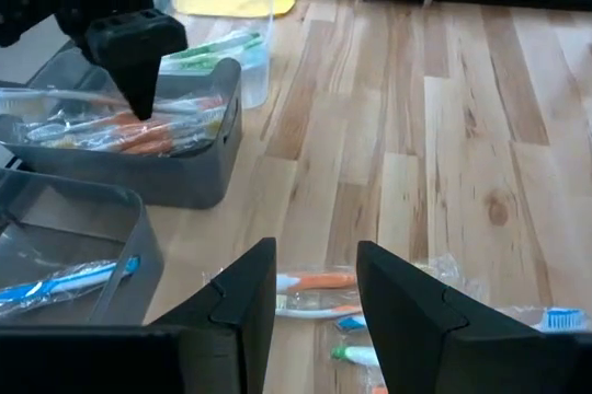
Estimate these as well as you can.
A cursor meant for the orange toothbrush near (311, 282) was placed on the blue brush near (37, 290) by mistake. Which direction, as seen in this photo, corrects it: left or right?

right

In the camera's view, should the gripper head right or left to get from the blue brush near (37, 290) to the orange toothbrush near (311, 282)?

right

